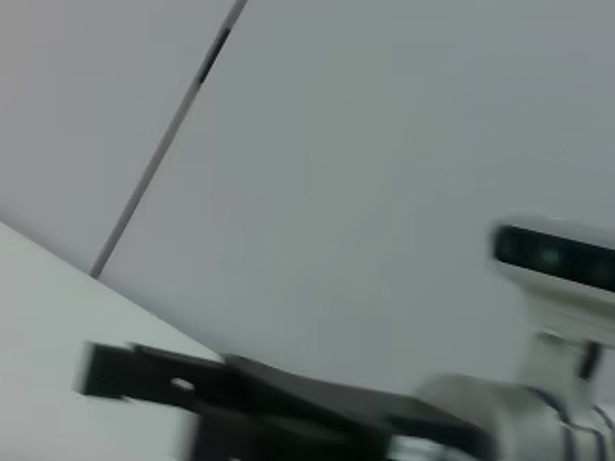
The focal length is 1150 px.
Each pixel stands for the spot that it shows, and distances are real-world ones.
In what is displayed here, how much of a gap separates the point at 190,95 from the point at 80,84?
0.08 meters

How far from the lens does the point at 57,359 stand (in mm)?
658

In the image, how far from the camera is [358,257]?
0.79m

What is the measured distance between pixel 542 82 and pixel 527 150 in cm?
4.4

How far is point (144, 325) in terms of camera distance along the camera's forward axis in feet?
2.57

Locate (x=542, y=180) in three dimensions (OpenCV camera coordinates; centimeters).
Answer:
(15.3, -3.2, 76.4)

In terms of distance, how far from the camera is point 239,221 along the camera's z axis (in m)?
0.80

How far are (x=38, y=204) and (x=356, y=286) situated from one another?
0.23m

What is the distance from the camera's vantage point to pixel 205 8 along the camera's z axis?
2.542 feet

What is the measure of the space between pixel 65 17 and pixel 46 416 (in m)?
0.32

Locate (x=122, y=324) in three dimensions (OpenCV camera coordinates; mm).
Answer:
(-123, 62, 759)

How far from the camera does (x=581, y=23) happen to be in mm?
744

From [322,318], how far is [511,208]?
0.15m

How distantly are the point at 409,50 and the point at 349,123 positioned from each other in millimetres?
61

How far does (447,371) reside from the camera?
791mm

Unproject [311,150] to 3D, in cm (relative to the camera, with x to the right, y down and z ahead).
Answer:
(0.2, -5.4, 78.1)

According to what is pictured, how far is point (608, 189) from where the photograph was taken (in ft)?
2.49

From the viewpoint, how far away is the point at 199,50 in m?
0.78
